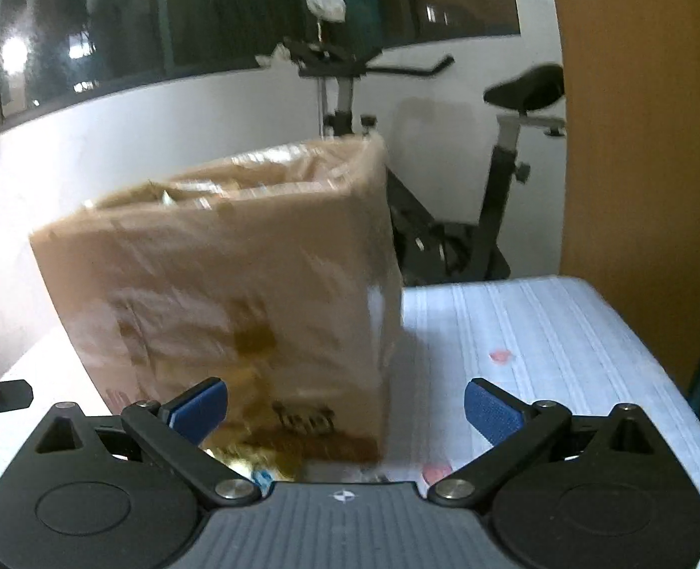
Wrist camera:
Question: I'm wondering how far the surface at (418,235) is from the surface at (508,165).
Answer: ~0.294 m.

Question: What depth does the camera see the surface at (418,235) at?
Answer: ~0.923 m.

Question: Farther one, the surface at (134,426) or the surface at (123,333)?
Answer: The surface at (123,333).

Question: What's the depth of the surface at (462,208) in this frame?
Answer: ~1.270 m.

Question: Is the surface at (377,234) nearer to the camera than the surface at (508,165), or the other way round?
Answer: The surface at (377,234).

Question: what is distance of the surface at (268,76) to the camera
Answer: ~1.308 m.

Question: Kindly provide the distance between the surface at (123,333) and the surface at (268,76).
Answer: ~1.377 m.

